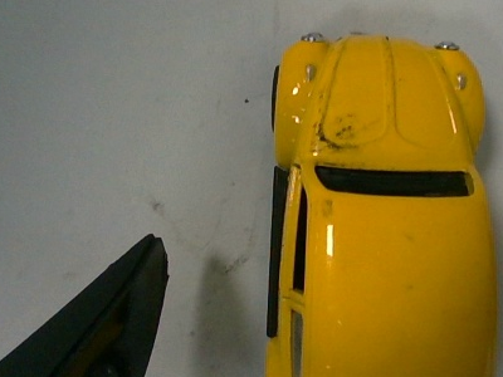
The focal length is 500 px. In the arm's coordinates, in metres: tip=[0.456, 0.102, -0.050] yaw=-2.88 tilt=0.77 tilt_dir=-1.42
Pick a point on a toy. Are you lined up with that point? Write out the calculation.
Toy: pixel (386, 234)
Spot straight below the gripper: (345, 238)
Offset right in the picture: about 0.005 m
Offset up in the picture: about 0.001 m
Picture right, in the arm's axes = (cos(yaw), sin(yaw)) = (cos(-2.88), sin(-2.88)) = (-0.966, -0.259)
Picture up, in the arm's axes = (-sin(yaw), cos(yaw)) = (0.259, -0.966)
Move = offset right * picture right + offset up * picture up = 0.005 * (-0.966, -0.259) + 0.001 * (0.259, -0.966) = (-0.005, -0.002) m
Target = tip + move = (0.456, 0.102) + (-0.005, -0.002) = (0.451, 0.100) m
Distance to move = sqrt((-0.005)^2 + (-0.002)^2) = 0.005 m
Lined up (within 0.02 m)? 0.005 < 0.02, so yes
